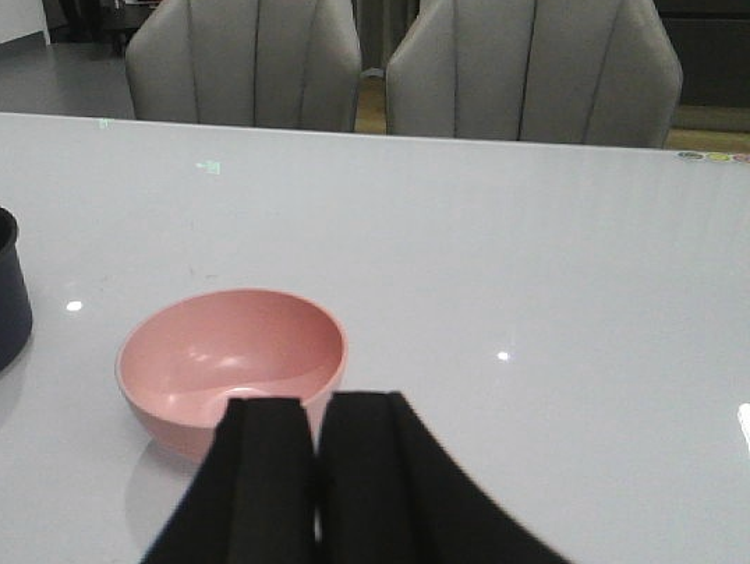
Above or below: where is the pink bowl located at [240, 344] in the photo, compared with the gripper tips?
The pink bowl located at [240, 344] appears above the gripper tips in the photo.
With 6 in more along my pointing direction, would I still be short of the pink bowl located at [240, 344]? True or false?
True
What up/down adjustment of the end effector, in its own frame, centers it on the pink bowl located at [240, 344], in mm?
Shift 144 mm down.
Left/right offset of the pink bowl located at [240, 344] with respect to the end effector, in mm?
45 mm to the left, more or less.
